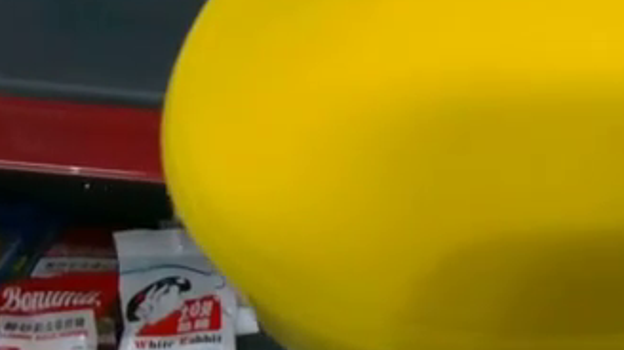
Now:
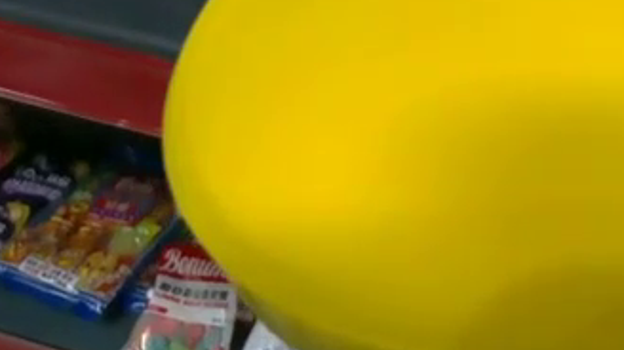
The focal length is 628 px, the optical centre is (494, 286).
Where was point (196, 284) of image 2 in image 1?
[46, 317]
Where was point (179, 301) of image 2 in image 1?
[30, 337]
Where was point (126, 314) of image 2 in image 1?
out of view
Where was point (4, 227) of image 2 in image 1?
out of view
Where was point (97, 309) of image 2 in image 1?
out of view
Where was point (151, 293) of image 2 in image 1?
out of view
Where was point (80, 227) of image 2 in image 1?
out of view
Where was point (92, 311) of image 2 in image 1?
out of view
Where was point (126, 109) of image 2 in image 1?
out of view
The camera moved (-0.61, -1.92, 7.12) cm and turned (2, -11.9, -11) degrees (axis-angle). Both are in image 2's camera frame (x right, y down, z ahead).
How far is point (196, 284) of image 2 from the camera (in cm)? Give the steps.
Match in image 1: (46, 317)
Lens distortion: small
Corrected for the turn = (46, 317) rotated by (-2, 11.9, 11) degrees = (219, 269)
Parallax in x = 219 - 196 = 23 px
Pixels from centre = 219 - 494 = -275 px
Depth = (focal length * move right - pixels from centre * move ahead) / parallax = (628 * (-0.61) - (-275) * 7.12) / 23 = (-383.08 - (-1958)) / 23 = 1574.92 / 23 = 68.5 cm
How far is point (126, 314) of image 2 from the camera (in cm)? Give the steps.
Match in image 1: out of view, so can't triangulate
Estimated depth ~ 69.8 cm
